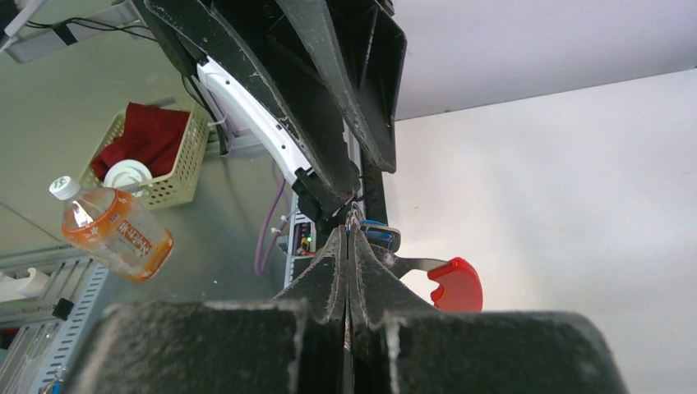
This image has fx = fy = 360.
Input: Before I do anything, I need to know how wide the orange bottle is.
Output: 3.9 inches.
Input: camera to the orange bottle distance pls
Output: 19.8 inches.
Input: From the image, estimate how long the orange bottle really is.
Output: 7.6 inches.
